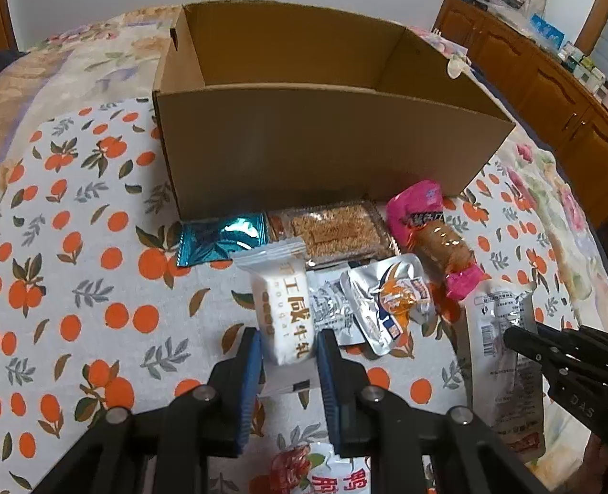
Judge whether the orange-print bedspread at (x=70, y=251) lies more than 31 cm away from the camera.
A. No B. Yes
A.
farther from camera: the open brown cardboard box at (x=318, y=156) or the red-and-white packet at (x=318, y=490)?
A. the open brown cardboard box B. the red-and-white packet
A.
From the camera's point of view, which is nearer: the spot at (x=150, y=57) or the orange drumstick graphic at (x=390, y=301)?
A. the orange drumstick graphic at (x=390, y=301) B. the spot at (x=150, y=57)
A.
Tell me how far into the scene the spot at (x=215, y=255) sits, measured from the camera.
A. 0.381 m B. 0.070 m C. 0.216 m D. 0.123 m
C.
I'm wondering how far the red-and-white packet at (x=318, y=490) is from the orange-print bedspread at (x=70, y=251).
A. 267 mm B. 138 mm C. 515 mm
A.
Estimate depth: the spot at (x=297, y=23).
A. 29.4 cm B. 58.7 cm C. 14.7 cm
A.
